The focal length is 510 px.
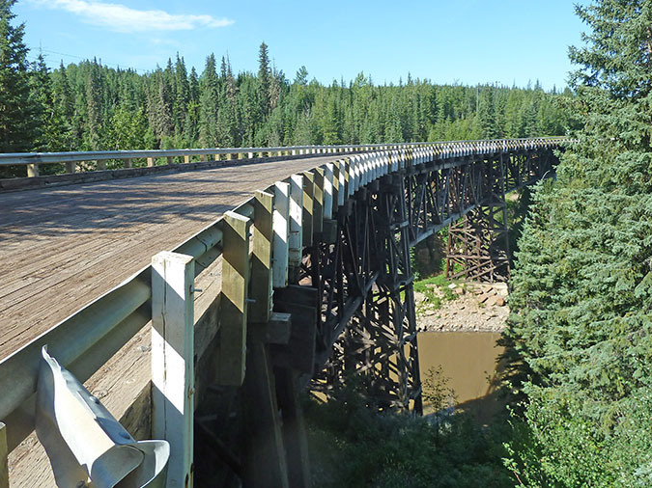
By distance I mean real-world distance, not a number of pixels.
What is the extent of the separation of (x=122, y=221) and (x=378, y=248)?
33.0 feet

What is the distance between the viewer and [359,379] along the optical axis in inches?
499

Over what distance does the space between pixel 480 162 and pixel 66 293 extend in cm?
3179

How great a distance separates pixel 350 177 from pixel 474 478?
6962 mm

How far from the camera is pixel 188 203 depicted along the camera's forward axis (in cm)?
626

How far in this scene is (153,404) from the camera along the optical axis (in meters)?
1.76

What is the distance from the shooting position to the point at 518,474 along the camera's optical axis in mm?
10511

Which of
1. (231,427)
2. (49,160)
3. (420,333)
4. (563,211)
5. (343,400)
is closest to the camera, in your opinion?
(231,427)

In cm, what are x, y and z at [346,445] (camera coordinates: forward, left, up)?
(1098, -44, -435)

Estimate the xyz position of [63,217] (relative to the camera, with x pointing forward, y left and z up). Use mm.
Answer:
(5050, 2628, 266)

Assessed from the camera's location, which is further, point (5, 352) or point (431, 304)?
point (431, 304)

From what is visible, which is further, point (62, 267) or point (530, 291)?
point (530, 291)

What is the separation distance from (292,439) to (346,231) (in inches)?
244

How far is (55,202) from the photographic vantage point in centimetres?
636

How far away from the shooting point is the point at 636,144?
12068mm

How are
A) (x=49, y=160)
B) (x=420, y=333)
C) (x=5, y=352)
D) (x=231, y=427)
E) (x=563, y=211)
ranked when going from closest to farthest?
(x=5, y=352) < (x=231, y=427) < (x=49, y=160) < (x=563, y=211) < (x=420, y=333)

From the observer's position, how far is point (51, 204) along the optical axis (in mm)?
6069

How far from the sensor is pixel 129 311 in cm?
142

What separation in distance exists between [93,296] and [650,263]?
12.7 meters

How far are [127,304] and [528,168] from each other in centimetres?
4622

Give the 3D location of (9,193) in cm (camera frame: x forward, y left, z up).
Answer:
(744, 468, 75)

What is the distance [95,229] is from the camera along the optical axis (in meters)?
4.40

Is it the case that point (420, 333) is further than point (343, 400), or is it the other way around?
point (420, 333)
